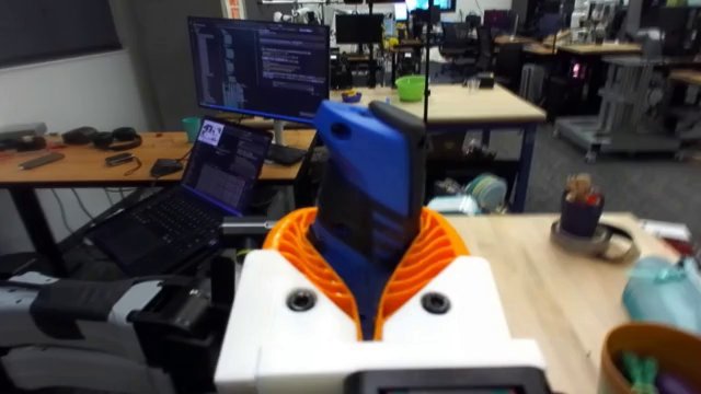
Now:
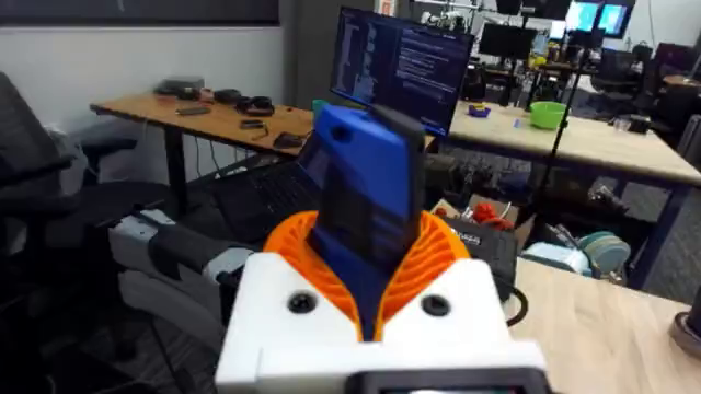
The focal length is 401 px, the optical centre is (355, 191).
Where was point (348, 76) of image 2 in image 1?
[214, 87]
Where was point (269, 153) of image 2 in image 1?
[149, 185]
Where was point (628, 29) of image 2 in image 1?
[457, 2]
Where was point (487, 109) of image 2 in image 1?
[359, 94]
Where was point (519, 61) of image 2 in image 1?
[375, 45]
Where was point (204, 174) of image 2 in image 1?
[76, 228]
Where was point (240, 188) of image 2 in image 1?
[125, 228]
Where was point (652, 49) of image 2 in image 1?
[480, 17]
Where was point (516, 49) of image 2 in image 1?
[370, 35]
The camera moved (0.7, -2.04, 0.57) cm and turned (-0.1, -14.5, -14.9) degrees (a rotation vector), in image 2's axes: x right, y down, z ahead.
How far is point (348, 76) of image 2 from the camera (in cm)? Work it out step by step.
Same point in image 1: (214, 87)
Lens distortion: small
With the camera's turn undone = (214, 87) rotated by (0.1, 14.5, 14.9) degrees = (349, 72)
Shift in y = 72 − 76 = -4 px, too small to triangulate
Estimated depth ≈ 172.5 cm
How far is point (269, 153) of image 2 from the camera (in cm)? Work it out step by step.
Same point in image 1: (149, 185)
Lens distortion: small
With the camera's turn undone = (149, 185) rotated by (0.1, 14.5, 14.9) degrees = (271, 149)
Shift in y = 149 − 153 = -4 px, too small to triangulate
Estimated depth ≈ 163.0 cm
